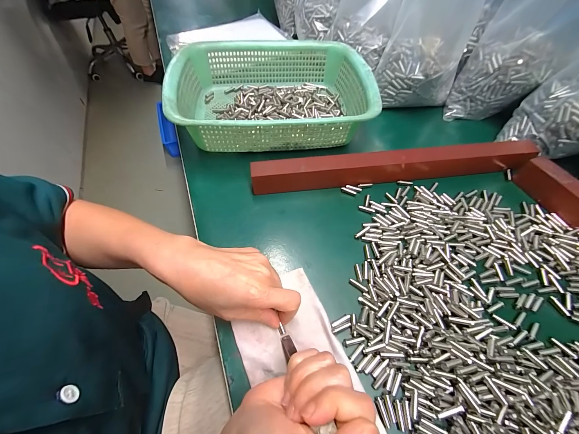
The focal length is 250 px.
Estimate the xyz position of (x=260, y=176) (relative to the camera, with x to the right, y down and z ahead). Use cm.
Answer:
(-3.7, -5.1, 31.5)

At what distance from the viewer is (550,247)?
0.964 feet

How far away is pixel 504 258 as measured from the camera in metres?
0.288

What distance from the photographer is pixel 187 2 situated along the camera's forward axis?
1082 millimetres

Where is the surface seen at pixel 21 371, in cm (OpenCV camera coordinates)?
(-14.1, 8.2, 13.2)

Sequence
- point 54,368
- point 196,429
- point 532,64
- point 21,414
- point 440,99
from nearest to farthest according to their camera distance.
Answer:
point 21,414 → point 54,368 → point 196,429 → point 532,64 → point 440,99

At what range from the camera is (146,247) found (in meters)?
0.229

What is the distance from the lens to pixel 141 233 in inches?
9.78

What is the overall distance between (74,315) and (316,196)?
0.889 ft

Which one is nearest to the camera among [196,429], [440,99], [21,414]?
[21,414]

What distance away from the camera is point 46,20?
1512 mm

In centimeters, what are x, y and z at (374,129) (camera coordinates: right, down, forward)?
(15.5, -16.0, 45.8)

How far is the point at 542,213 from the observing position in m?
0.322

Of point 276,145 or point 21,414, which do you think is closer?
point 21,414

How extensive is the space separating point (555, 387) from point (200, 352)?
39.5 cm

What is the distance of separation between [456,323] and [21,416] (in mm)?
318

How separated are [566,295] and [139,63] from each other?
7.918 ft

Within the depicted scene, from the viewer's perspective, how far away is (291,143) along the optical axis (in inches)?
14.46

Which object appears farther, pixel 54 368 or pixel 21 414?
pixel 54 368

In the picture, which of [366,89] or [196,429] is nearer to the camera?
[196,429]

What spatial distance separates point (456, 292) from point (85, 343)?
0.323m

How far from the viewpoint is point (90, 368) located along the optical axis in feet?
0.547

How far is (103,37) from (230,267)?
2542mm
